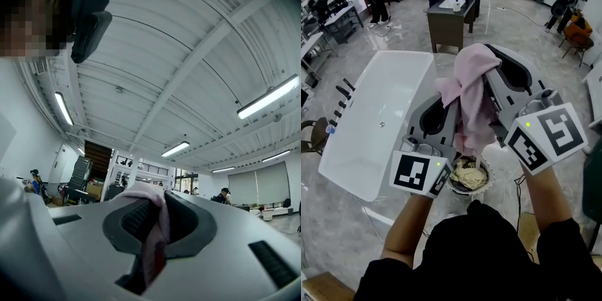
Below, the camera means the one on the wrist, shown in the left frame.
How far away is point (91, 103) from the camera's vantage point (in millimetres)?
1893

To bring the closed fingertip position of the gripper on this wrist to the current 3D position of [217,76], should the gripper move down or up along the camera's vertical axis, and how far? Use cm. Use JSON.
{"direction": "up", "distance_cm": 113.0}

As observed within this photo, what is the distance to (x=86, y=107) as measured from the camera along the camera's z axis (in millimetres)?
2052

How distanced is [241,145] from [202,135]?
1560 millimetres

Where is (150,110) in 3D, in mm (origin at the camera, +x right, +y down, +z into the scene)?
(-5, -830, 1739)

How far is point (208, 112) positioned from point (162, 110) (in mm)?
963

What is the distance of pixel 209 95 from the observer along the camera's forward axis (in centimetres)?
114.9

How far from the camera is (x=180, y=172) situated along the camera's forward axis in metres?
4.98

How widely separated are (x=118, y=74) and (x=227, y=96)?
189.1 cm

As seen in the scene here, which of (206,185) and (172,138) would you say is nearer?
(172,138)

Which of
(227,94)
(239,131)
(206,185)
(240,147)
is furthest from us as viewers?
(206,185)

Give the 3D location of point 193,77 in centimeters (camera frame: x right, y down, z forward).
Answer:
(60.4, -108.9, 98.7)

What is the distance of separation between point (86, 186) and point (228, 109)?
4.74m

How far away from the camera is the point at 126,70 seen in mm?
1116

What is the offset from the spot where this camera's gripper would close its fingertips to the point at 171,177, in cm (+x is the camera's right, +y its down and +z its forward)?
(113.7, 149.0, 466.0)

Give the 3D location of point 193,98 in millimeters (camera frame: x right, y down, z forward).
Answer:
(745, -911, 1314)

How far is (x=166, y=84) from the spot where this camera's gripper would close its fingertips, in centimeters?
159.1

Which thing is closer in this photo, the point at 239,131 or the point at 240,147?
the point at 239,131

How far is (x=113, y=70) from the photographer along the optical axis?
1129 millimetres

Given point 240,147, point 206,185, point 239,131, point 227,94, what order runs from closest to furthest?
point 227,94 → point 239,131 → point 240,147 → point 206,185

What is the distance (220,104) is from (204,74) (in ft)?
2.19

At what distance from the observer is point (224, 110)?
1292mm

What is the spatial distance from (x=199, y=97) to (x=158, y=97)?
74.2 centimetres

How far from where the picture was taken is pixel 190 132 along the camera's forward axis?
2.18m

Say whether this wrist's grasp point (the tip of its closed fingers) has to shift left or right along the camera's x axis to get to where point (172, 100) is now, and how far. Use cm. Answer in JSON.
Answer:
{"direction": "right", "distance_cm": 38.4}

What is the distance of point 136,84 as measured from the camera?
132.0cm

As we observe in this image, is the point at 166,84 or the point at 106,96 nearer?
the point at 166,84
